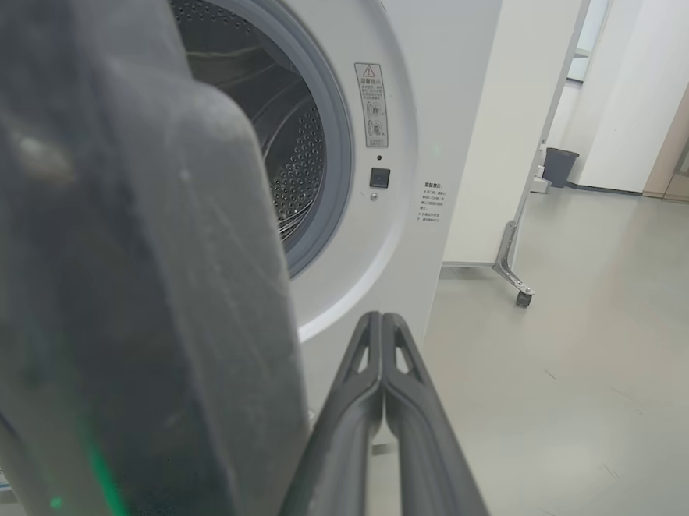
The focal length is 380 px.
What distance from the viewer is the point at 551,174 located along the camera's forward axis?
3141 millimetres

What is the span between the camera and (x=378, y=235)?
1.450 ft

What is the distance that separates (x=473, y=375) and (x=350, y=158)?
665mm

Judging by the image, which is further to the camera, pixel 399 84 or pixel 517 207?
pixel 517 207

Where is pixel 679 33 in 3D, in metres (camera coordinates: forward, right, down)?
(2.321, 2.216, -1.503)

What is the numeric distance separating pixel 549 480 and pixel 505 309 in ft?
2.014

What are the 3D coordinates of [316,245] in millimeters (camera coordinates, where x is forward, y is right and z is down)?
(439, -30, -14)

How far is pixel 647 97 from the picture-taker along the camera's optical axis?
2485 mm

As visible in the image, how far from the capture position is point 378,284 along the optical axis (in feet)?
1.514

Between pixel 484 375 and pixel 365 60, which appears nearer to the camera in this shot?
pixel 365 60

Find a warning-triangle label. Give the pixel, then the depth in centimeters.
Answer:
[371,103], 38.0 centimeters

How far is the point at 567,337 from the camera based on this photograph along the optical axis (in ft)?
3.545

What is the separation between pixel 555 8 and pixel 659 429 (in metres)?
1.089

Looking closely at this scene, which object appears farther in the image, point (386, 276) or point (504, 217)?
point (504, 217)

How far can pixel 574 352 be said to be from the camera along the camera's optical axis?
1016mm

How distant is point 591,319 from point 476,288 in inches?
16.03

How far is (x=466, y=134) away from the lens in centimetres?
39.6

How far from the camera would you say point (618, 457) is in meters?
0.691
